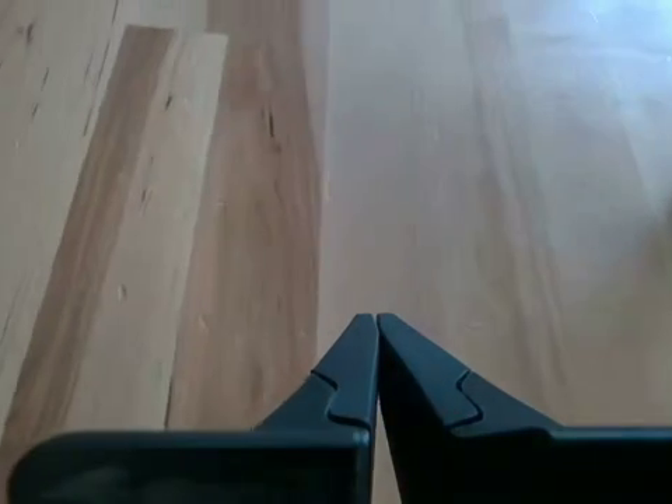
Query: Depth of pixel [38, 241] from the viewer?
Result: Maybe 152 millimetres.
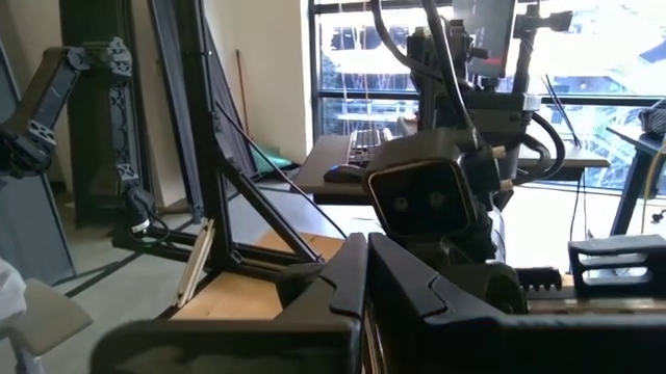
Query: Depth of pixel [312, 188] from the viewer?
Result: Maybe 851 millimetres.
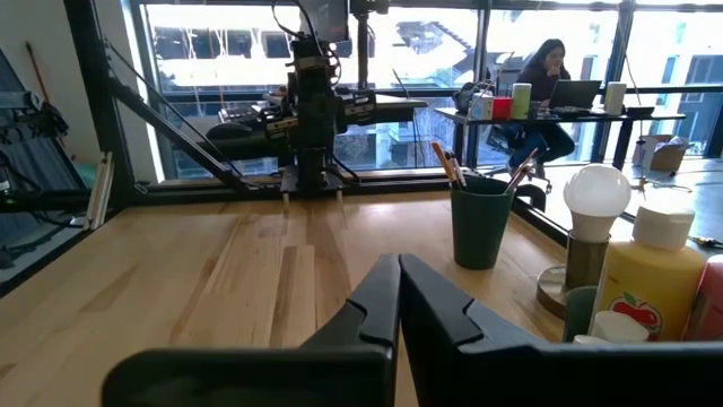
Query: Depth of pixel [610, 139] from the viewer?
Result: Maybe 3859 millimetres.
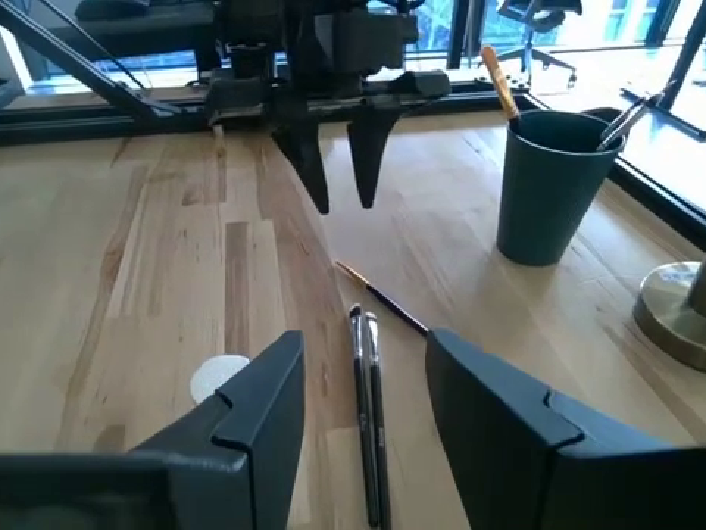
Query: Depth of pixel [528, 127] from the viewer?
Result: Maybe 377 millimetres.
